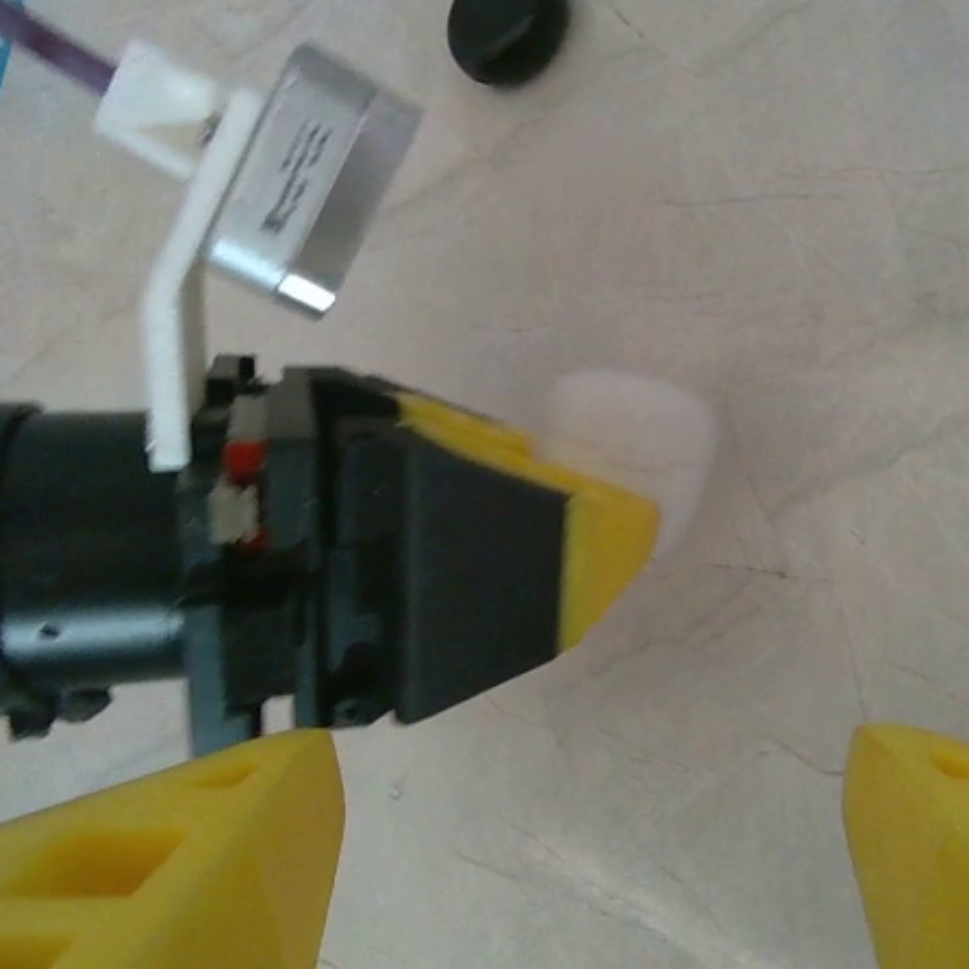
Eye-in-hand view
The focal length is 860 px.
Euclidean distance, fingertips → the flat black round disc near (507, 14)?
approximately 11.3 in
